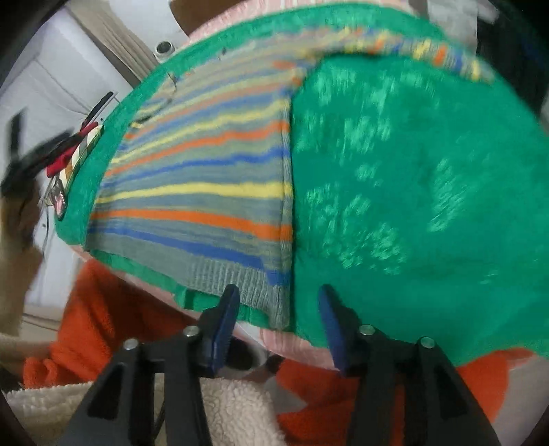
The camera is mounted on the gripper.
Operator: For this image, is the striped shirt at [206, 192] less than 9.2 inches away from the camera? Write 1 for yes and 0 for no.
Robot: 1
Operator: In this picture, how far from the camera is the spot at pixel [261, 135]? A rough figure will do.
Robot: 6 inches
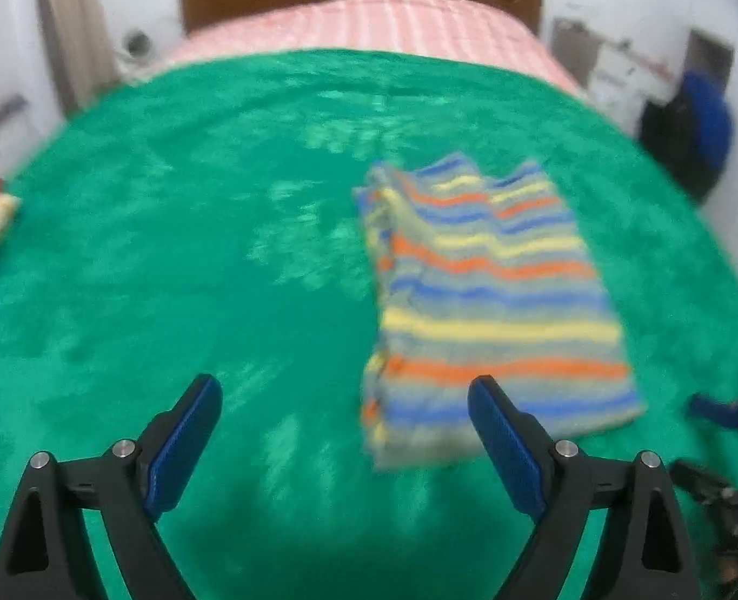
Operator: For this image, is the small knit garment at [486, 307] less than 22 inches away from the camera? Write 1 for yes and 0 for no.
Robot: 1
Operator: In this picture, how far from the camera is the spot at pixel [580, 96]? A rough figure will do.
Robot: 34 inches
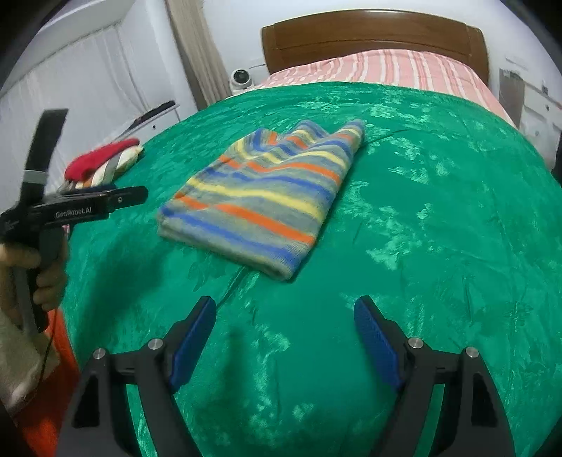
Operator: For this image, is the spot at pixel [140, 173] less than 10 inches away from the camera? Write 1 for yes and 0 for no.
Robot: 0
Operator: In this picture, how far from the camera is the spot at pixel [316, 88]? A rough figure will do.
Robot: 28 inches
